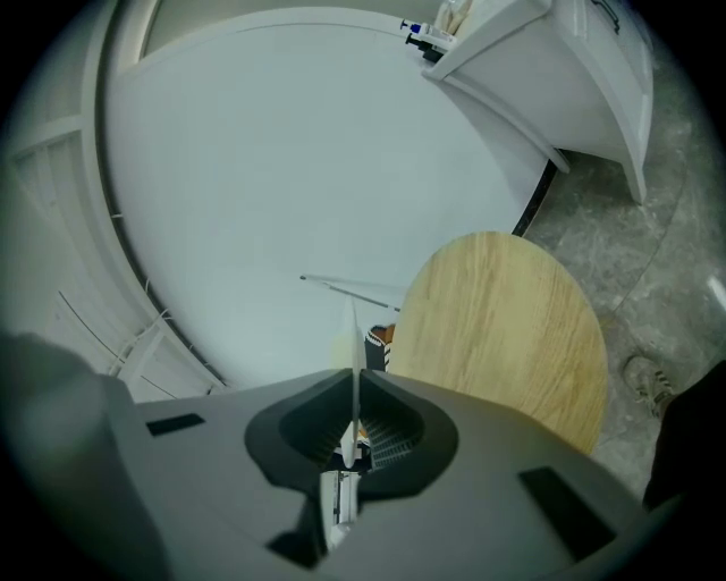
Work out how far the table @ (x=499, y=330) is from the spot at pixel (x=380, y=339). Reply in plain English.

Around 101.2 centimetres.

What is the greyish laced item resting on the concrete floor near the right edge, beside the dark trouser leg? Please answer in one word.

Shoe

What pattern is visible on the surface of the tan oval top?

The oval top displays a streaked wood grain pattern.

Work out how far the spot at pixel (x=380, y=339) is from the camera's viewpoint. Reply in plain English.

Around 116.5 centimetres.

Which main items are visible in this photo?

The photo shows a large white surface, a tan oval top, a thin grey rod, white furniture and part of a gripper.

